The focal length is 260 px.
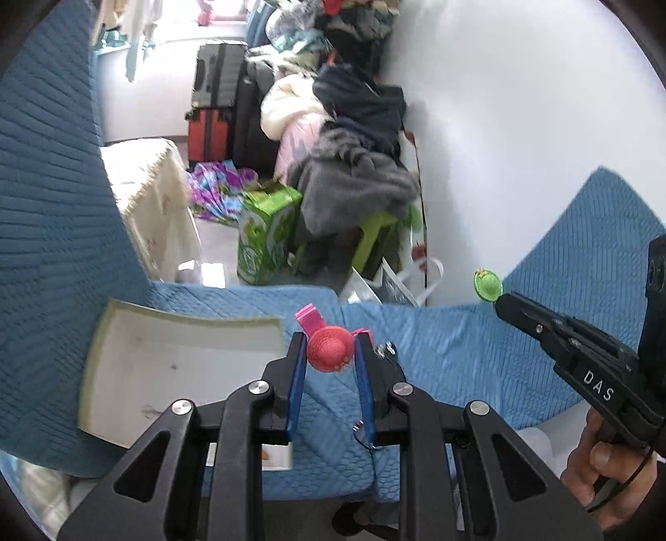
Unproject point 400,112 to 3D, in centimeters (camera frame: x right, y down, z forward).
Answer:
(29.8, -68.4, 89.3)

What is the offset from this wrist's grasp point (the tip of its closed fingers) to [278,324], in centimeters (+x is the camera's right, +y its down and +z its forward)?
(-6.0, 2.4, 16.4)

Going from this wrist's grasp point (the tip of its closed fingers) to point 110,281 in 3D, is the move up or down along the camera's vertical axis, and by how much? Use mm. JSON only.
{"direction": "up", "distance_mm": 26}

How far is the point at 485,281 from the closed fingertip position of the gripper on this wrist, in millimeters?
117

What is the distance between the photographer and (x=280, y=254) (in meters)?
0.937

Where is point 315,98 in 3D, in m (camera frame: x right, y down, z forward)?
(-0.056, -0.691, 0.830)

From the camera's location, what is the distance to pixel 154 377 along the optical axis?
0.288 m

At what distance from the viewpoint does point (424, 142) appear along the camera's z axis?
84.8 centimetres

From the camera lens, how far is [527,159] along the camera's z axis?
18.28 inches

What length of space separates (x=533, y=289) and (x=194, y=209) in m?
1.340

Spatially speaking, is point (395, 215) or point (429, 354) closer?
point (429, 354)

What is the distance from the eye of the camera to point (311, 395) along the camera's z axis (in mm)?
342

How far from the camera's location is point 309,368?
1.211 ft

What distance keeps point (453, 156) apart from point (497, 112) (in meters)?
0.233

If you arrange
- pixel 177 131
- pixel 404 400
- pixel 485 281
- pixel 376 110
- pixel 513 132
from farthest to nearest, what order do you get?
pixel 177 131, pixel 376 110, pixel 513 132, pixel 485 281, pixel 404 400

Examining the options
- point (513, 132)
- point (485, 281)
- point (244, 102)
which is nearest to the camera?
point (485, 281)

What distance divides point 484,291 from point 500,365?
454mm

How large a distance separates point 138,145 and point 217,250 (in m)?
0.609

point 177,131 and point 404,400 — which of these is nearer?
point 404,400

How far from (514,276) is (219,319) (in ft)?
1.901

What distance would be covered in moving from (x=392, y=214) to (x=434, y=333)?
1.196 feet

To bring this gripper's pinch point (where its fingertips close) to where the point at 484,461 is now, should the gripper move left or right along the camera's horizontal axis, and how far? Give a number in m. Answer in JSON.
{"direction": "right", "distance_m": 0.040}

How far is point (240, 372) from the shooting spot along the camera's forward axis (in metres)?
0.337

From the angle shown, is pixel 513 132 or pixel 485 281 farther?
pixel 513 132

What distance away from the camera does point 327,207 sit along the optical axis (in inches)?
27.63

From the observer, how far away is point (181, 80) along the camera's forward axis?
124.1cm

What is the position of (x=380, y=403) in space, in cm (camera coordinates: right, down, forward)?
(1.6, 4.1, 7.3)
